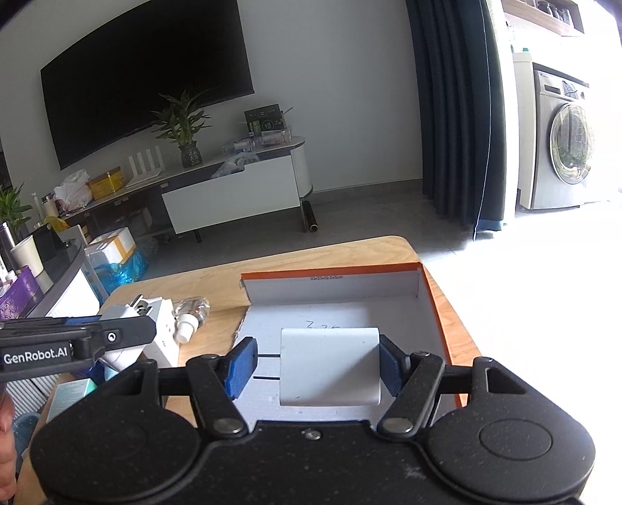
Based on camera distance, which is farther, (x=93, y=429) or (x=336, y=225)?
(x=336, y=225)

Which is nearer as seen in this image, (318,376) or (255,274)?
(318,376)

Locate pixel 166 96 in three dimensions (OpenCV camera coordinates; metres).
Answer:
(-0.697, -0.841, 1.068)

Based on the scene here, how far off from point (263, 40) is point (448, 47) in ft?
3.00

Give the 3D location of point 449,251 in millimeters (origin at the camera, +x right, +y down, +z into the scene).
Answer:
(556, -83, 1086)

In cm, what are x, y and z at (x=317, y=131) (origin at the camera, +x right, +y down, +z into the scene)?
(2.5, -76.8, 144.6)

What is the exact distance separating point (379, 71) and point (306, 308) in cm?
148.0

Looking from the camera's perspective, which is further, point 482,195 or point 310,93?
point 310,93

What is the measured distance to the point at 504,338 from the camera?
69.9 cm

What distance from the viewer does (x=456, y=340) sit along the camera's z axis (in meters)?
0.28

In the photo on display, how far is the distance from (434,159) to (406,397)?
1.54 metres

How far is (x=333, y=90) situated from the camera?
1315 mm

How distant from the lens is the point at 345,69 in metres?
1.25

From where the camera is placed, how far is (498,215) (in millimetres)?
1054

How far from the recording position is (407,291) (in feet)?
1.10

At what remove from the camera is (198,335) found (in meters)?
0.35

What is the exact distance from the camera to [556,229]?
109.0cm

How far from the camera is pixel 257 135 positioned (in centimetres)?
136.4

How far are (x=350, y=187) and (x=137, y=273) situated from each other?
1273 mm

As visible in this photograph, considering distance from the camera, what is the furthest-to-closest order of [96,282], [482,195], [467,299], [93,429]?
[482,195]
[467,299]
[96,282]
[93,429]

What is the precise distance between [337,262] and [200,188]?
0.92 meters

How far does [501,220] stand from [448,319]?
1059 mm

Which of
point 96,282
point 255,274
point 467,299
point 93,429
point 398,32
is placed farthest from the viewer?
point 398,32
